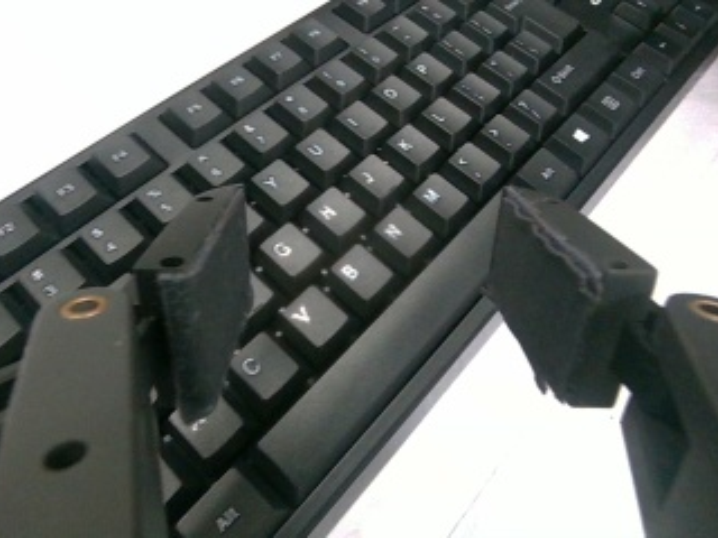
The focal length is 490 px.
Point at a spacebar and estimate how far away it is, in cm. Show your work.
Position in the image: (317, 431)
Edges: (370, 329), (414, 371)
Size in the image = √((414 - 370)² + (371 - 329)²) = 61 px
Actual size ≈ 1.6 cm
Distance from the camera = focal length × actual size / size in the image = 490 × 1.6 / 61 = 12.9 cm
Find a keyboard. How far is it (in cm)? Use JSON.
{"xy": [407, 106], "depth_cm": 17.1}
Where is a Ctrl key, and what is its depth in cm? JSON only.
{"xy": [234, 512], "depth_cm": 10.9}
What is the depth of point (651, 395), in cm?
7.1
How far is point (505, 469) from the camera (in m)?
0.133
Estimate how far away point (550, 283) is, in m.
0.088
